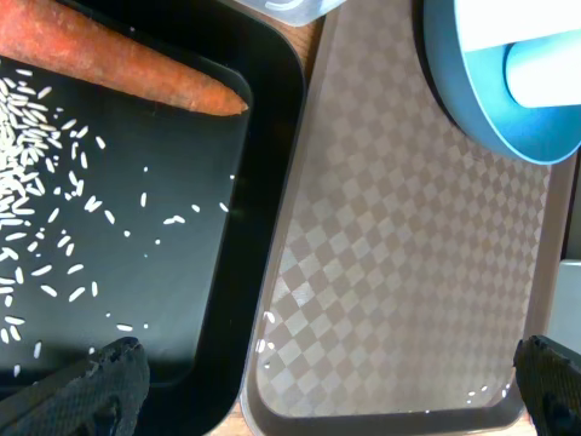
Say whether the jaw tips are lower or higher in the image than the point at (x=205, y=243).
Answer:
Lower
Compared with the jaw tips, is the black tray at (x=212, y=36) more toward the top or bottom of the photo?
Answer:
Top
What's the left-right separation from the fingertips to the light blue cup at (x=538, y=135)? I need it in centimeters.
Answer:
Right: 17.4 cm
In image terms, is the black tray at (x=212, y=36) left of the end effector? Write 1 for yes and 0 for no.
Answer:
1
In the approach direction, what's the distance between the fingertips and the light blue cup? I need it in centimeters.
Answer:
About 25.4 cm
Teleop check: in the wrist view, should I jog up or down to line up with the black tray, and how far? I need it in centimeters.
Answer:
Up: 6.8 cm
